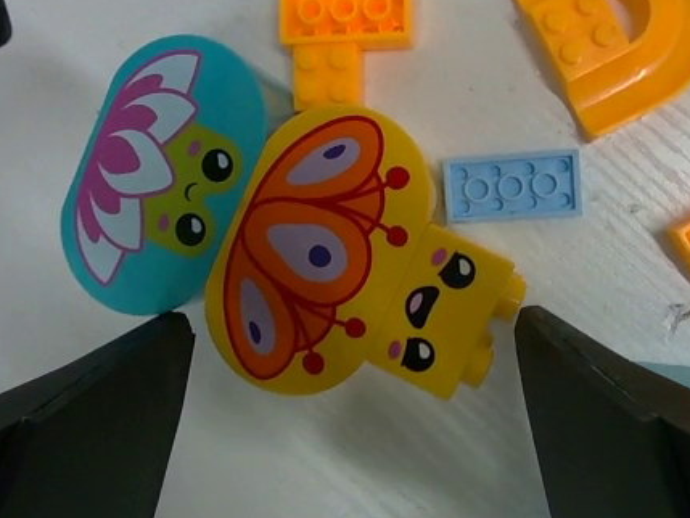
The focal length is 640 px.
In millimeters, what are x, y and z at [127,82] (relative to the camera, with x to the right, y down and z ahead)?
(-47, -38, 139)

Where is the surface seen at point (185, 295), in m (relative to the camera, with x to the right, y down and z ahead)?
(-0.034, 0.008, 0.139)

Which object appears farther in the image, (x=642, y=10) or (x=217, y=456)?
(x=217, y=456)

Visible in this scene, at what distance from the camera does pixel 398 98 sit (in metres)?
0.157

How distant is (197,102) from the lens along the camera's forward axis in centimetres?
13.5

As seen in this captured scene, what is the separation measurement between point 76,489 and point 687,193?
0.452 feet

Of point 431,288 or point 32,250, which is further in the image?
point 32,250

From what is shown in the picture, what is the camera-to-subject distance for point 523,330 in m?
0.142

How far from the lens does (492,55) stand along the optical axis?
151mm

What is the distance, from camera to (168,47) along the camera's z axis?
0.446ft

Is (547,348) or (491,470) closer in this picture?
(547,348)

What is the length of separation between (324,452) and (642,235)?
0.317 ft

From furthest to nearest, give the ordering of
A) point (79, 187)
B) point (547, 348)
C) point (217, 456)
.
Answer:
point (217, 456)
point (79, 187)
point (547, 348)

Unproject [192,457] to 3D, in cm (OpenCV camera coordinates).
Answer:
(-4.1, 5.4, 17.6)

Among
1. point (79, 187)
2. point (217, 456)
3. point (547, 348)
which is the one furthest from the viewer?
point (217, 456)

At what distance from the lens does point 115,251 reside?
14.2cm

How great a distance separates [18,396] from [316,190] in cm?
6.4

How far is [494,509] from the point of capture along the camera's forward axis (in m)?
0.159

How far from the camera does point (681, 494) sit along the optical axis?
0.069m

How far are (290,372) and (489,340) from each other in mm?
42

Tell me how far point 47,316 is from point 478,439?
123 mm

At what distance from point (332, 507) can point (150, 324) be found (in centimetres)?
7.1

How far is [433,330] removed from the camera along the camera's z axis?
0.128 meters
